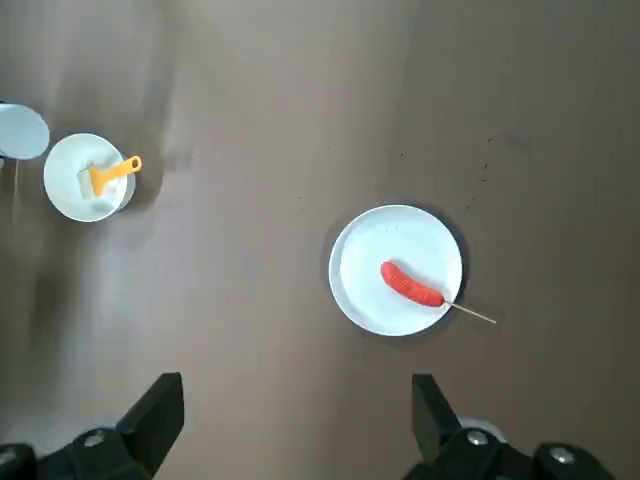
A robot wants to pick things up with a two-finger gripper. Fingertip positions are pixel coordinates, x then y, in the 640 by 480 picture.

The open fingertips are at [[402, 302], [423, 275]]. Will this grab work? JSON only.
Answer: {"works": true}

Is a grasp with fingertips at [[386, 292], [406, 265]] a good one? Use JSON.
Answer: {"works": true}

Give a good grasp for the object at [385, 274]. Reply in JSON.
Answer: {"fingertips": [[398, 300], [416, 272]]}

